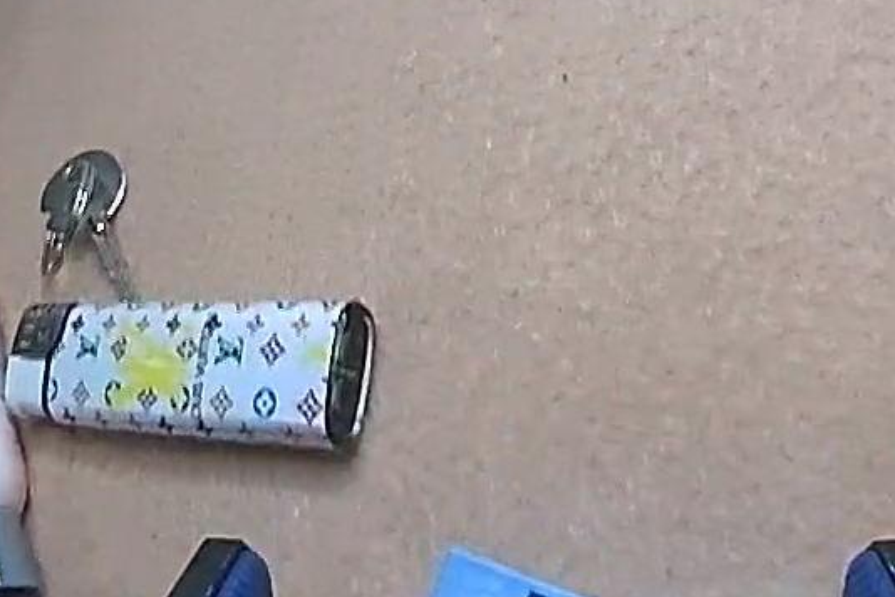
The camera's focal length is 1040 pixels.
What distance is the patterned lighter from the camera at? Roughly is fine.
15 cm

Edge to edge, how wide is the patterned lighter? Roughly is fine.
2 cm

